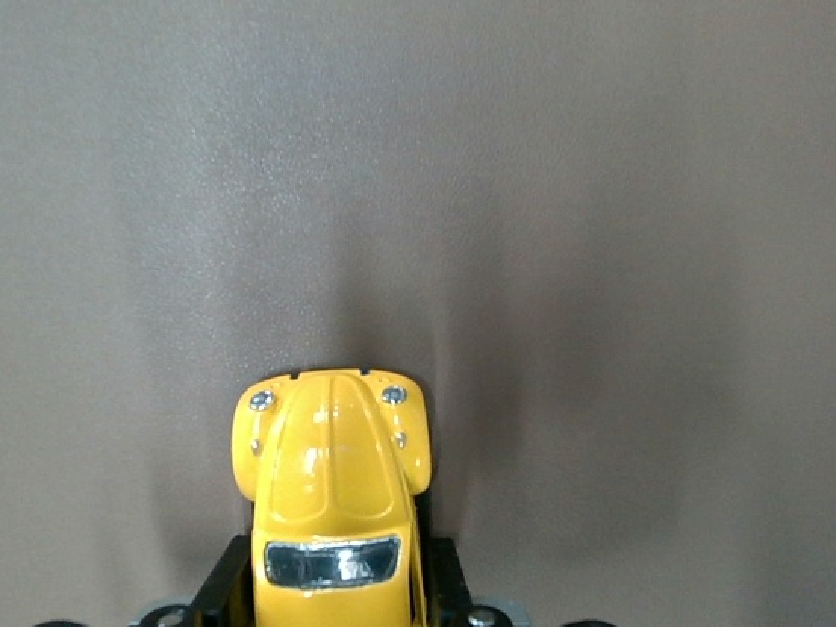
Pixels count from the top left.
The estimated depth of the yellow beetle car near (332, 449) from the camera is 126 mm.
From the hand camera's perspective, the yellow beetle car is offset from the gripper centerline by 43 mm up.
